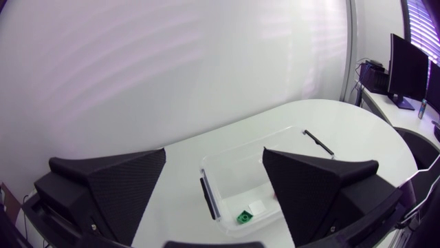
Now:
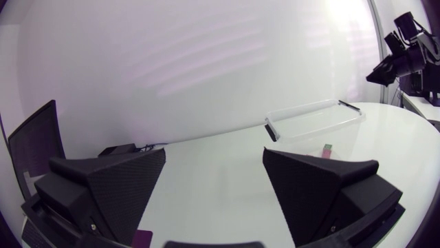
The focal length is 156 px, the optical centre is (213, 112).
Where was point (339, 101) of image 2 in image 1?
[304, 131]
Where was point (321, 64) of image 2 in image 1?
[276, 58]
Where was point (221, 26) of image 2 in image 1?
[143, 13]
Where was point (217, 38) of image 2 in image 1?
[138, 31]
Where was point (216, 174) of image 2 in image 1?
[153, 220]
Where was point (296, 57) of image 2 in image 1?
[245, 51]
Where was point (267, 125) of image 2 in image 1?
[201, 179]
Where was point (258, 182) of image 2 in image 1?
[202, 231]
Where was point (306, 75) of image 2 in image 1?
[256, 72]
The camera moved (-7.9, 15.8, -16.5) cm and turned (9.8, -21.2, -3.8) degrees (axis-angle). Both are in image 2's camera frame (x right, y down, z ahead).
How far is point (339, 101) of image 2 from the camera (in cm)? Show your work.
In image 1: (304, 131)
Lens distortion: too large to triangulate
Depth by eye ≈ 39.3 cm
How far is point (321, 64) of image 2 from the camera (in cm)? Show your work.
In image 1: (276, 58)
Lens distortion: too large to triangulate
Depth by eye ≈ 73.9 cm
